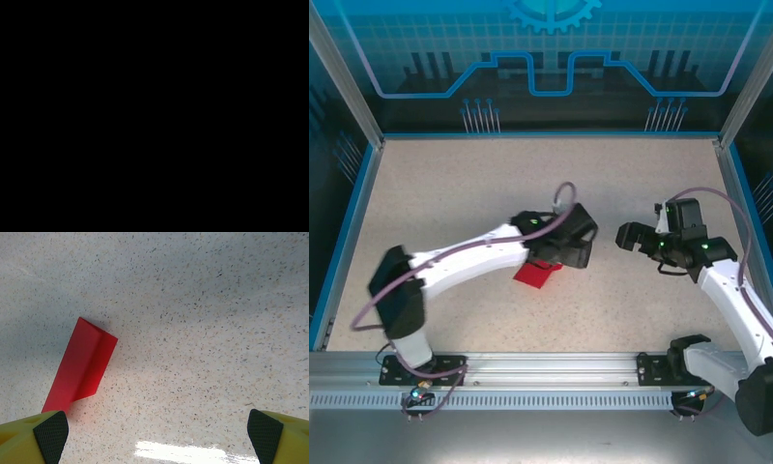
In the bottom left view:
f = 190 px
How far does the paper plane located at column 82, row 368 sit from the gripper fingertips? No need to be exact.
~21 cm
